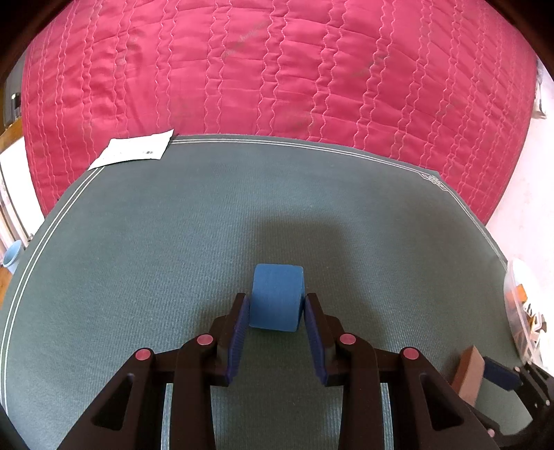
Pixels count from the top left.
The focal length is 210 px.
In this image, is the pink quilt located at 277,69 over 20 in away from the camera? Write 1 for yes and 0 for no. 0
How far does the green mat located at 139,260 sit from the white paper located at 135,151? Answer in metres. 0.24 m
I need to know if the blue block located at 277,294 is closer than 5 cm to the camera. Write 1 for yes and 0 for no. 0
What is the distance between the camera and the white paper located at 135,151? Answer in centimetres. 27 cm
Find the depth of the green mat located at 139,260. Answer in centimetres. 15 cm
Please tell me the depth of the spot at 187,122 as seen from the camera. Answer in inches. 13 in
